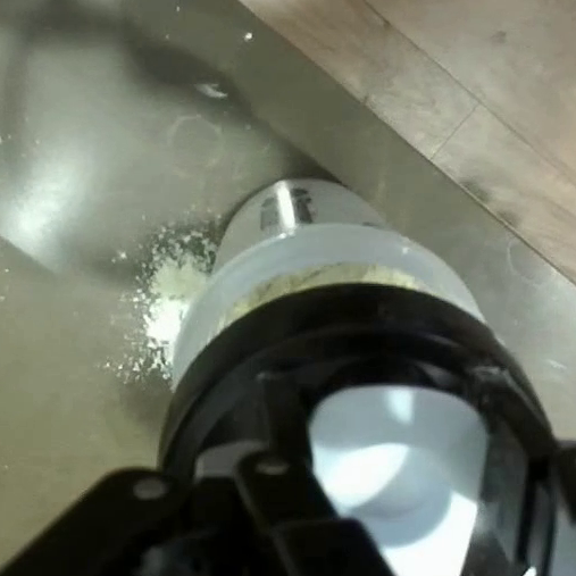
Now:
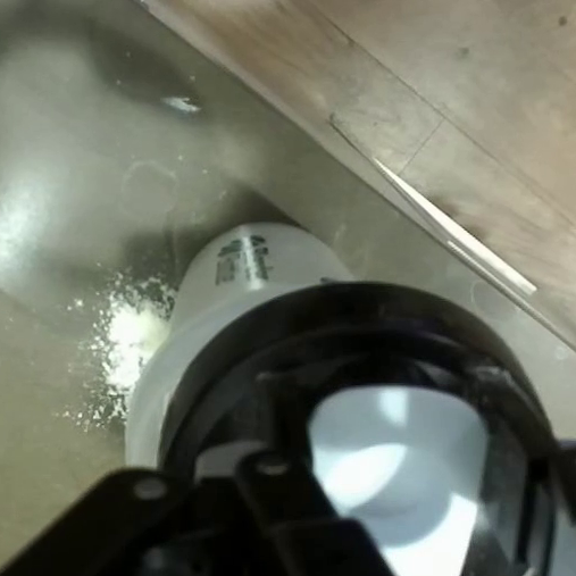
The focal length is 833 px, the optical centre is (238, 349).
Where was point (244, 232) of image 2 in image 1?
[286, 186]
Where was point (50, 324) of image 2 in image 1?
[94, 276]
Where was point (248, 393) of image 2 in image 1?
on the gripper
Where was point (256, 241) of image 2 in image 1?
[298, 193]
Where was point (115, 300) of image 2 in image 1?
[157, 253]
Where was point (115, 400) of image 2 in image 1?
[155, 353]
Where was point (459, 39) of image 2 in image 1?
[496, 22]
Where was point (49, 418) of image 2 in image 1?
[90, 369]
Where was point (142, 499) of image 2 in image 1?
on the gripper
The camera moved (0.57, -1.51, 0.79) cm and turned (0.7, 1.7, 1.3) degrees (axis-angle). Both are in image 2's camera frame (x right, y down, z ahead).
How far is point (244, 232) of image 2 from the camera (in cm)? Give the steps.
Match in image 1: (286, 186)
Lens distortion: small
With the camera's turn undone = (286, 186) rotated by (-0.7, -1.7, -1.3) degrees = (258, 196)
Shift in y = 196 − 232 = -36 px
Pixels from centre = 196 − 349 = -153 px
Depth = (focal length × move down − pixels from centre × move ahead) / shift = (833 × (-1.51) − (-153) × 0.79) / (-36) = (-1257.83 − (-120.87)) / (-36) = -1136.96 / (-36) = 31.6 cm
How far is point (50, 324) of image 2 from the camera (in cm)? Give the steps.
Match in image 1: (94, 276)
Lens distortion: small
With the camera's turn undone = (94, 276) rotated by (-0.7, -1.7, -1.3) degrees = (67, 289)
Shift in y = 289 − 324 = -35 px
Pixels from centre = 289 − 349 = -60 px
Depth = (focal length × move down − pixels from centre × move ahead) / shift = (833 × (-1.51) − (-60) × 0.79) / (-35) = (-1257.83 − (-47.4)) / (-35) = -1210.43 / (-35) = 34.6 cm
